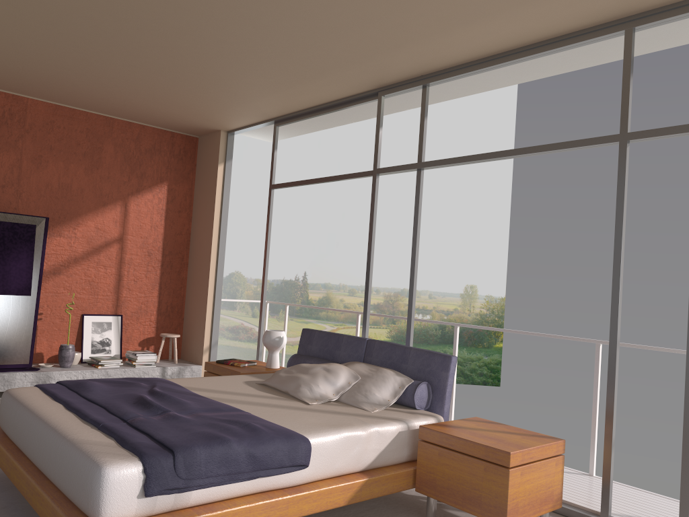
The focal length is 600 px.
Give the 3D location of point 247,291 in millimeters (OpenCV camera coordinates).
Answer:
(-3900, 1318, 24104)

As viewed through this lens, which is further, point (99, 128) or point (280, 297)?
point (280, 297)

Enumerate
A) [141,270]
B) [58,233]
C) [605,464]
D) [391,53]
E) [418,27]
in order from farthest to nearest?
[141,270] → [58,233] → [391,53] → [418,27] → [605,464]

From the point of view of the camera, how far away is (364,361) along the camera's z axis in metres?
4.62

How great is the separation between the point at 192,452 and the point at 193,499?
22cm

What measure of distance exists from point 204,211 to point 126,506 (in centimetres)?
534

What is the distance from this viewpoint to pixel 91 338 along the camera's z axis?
6.86 metres

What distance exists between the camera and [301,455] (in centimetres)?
302

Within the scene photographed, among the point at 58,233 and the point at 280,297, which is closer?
the point at 58,233

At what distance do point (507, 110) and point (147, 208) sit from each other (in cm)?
2043

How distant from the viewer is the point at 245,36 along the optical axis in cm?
445

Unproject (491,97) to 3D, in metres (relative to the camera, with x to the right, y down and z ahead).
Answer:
(6.10, -6.66, 24.75)

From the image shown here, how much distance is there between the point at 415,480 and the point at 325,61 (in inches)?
127

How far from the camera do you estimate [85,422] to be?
3.07 m

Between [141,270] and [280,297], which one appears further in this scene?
[280,297]

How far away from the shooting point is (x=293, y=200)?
24.3 m

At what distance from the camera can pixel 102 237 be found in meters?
6.99

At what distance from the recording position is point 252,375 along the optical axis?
16.2 ft

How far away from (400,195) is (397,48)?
20.1 m

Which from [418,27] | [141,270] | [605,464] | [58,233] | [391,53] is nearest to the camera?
[605,464]

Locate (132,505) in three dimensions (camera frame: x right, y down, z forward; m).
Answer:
(-0.89, 1.04, 2.51)

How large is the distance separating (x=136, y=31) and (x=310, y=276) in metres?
19.9
